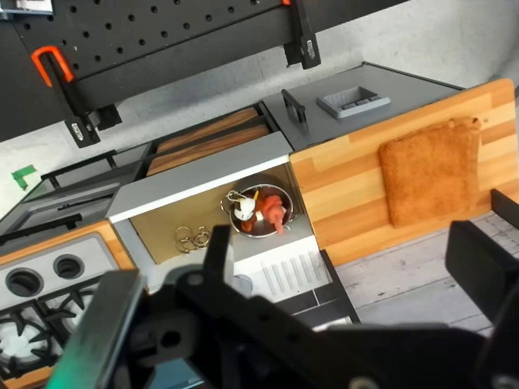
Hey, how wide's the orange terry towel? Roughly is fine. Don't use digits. one hundred fifty-nine millimetres
